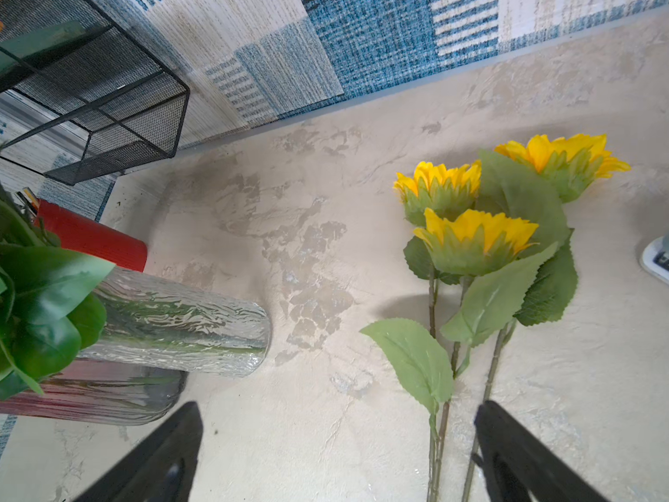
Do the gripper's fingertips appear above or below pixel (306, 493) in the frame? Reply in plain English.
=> In the frame, the gripper's fingertips are above pixel (306, 493).
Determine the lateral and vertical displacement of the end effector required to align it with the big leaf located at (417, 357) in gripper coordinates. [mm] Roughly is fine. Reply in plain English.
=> Move the gripper 64 millimeters to the right and 92 millimeters down.
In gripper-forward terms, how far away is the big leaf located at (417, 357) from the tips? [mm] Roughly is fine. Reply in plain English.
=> I'd say 122 millimeters.
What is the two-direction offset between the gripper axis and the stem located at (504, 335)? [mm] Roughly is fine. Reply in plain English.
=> To line the gripper up with the stem located at (504, 335) in its own frame, it should move 136 millimeters to the right and 76 millimeters down.
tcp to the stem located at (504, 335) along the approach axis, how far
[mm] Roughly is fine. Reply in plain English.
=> Still 128 millimeters.
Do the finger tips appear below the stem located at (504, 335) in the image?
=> Yes.
